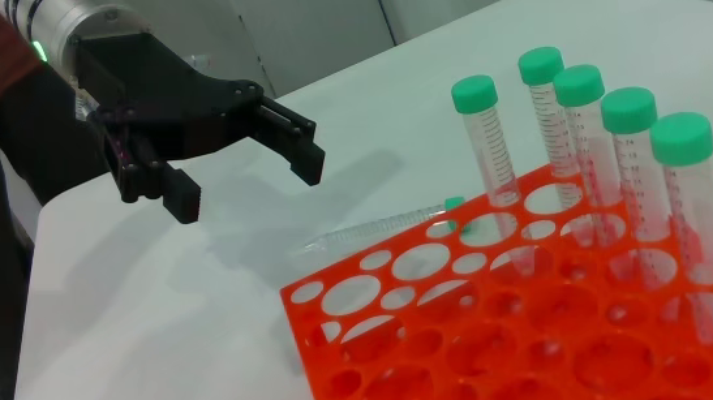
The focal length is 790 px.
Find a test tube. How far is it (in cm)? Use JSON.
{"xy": [631, 114], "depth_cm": 30.8}
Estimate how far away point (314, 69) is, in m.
2.020
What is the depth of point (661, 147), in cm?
28.3
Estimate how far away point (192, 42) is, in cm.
192.1
